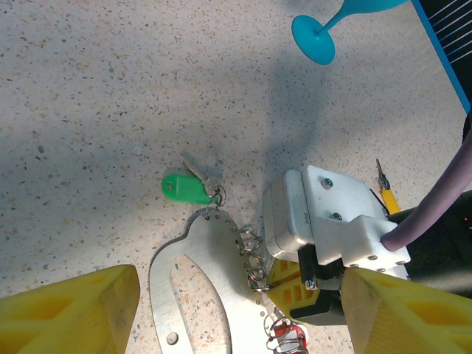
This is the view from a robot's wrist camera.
Input: If the yellow-orange key at column 386, row 193 were exchanged with the red key at column 289, row 338, would the yellow-orange key at column 386, row 193 have to travel leftward in the camera's view?
Output: yes
Input: Starting a slow downward pan at the top of the picture, which would a viewer see before the other: the small silver key at column 208, row 183 or the red key at column 289, row 338?
Output: the small silver key
Input: Dragging the mouse pointer from the yellow-orange key at column 386, row 193 to the small silver key at column 208, row 183 in this image, which way would it move, left or right?
Output: left
Input: Swiping the green tag at column 186, row 188 away from the gripper: left or right, from the camera's view?
Output: left
Input: If a reach ended at the red key at column 289, row 338 instead of the green tag at column 186, row 188, which way must the arm go to fix it, left or right?
Output: left
Input: If y counts upward from the bottom of the image, does max(y of the red key at column 289, row 338, y of the green tag at column 186, row 188) equal the y of the red key at column 289, row 338?
Output: no
